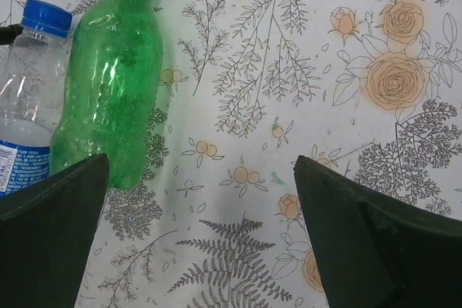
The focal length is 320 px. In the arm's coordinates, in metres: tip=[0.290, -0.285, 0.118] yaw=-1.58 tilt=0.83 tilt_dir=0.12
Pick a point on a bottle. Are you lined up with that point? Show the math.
Bottle: pixel (116, 58)
Going straight down, the gripper lands at: (221, 141)
Offset right in the image ≈ -0.060 m
Offset up in the image ≈ 0.055 m
Image right, in the arm's axes = (cos(yaw), sin(yaw)) = (cos(-1.58), sin(-1.58)) = (-0.009, -1.000)
Image up, in the arm's axes = (-sin(yaw), cos(yaw)) = (1.000, -0.009)
Move = offset right * image right + offset up * image up = -0.060 * (-0.009, -1.000) + 0.055 * (1.000, -0.009) = (0.056, 0.060) m
Target = tip + move = (0.290, -0.285) + (0.056, 0.060) = (0.346, -0.225) m
Distance to move = sqrt(0.056^2 + 0.060^2) = 0.082 m
Lined up (within 0.02 m)? 0.082 >= 0.02, so no
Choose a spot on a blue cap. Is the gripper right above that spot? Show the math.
Blue cap: pixel (45, 17)
Going straight down, the gripper lands at: (221, 141)
Offset right in the image ≈ -0.115 m
Offset up in the image ≈ 0.085 m
Image right, in the arm's axes = (cos(yaw), sin(yaw)) = (cos(-1.58), sin(-1.58)) = (-0.009, -1.000)
Image up, in the arm's axes = (-sin(yaw), cos(yaw)) = (1.000, -0.009)
Move = offset right * image right + offset up * image up = -0.115 * (-0.009, -1.000) + 0.085 * (1.000, -0.009) = (0.086, 0.114) m
Target = tip + move = (0.290, -0.285) + (0.086, 0.114) = (0.376, -0.171) m
Distance to move = sqrt(0.086^2 + 0.114^2) = 0.143 m
Lined up (within 0.02 m)? 0.143 >= 0.02, so no
